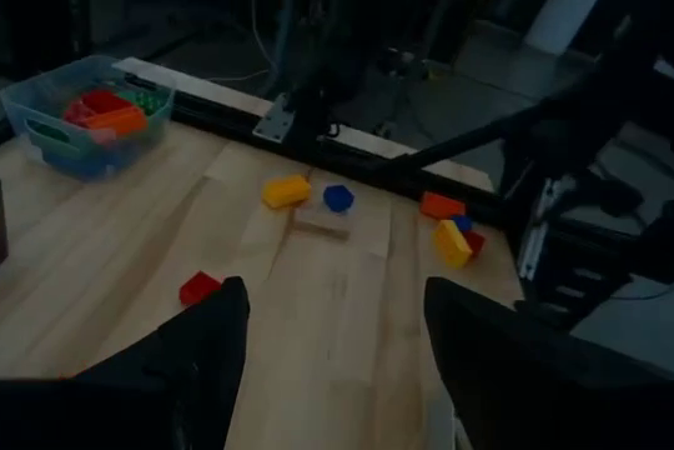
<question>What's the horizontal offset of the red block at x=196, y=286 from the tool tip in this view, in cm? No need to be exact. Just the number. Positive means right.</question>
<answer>-12</answer>
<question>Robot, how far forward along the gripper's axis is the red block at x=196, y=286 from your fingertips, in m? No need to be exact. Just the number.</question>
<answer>0.26</answer>
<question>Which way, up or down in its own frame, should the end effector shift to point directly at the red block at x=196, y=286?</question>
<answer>down</answer>
